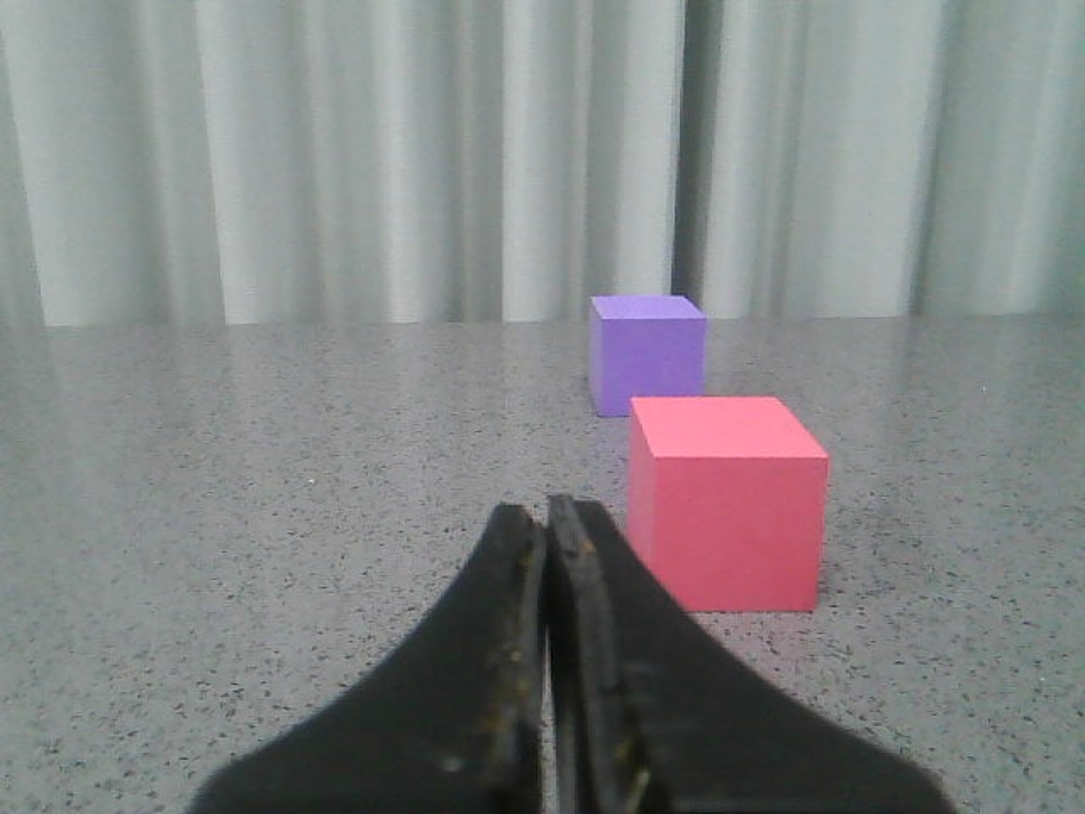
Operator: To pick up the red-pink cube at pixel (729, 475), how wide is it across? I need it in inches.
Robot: Approx. 2.9 in.
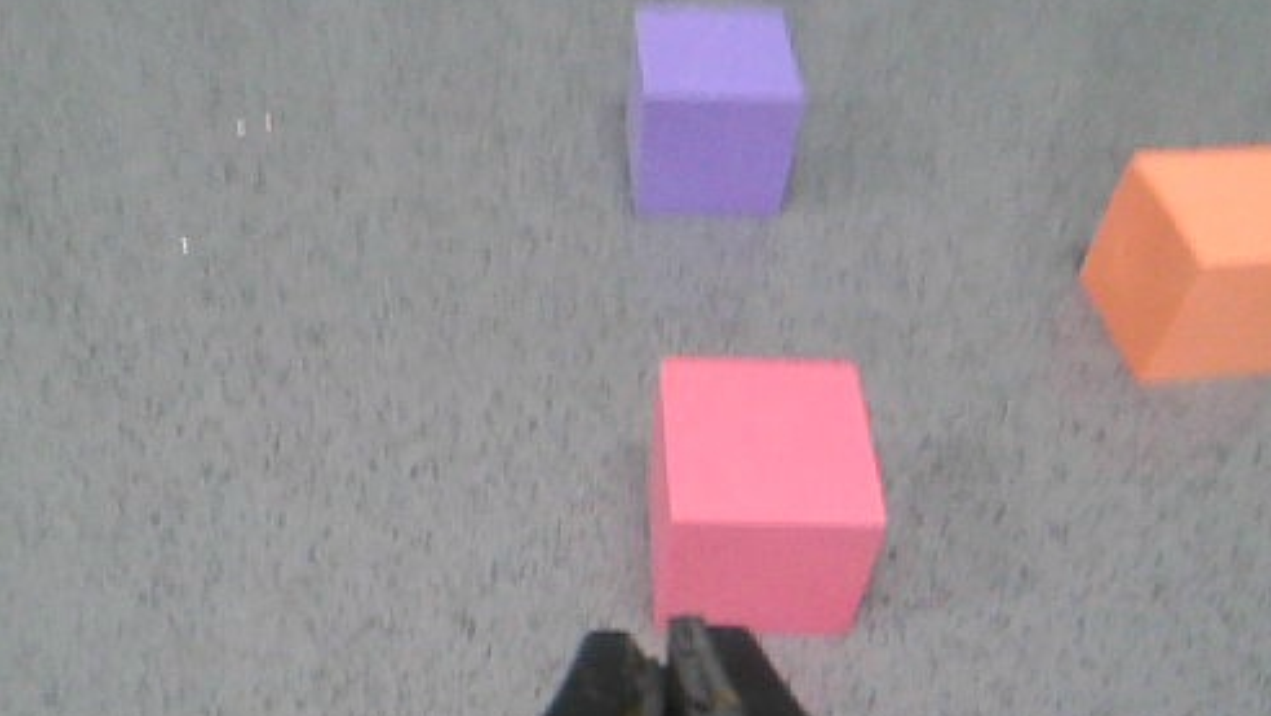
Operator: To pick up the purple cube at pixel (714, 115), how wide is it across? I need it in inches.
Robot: Approx. 2.6 in.
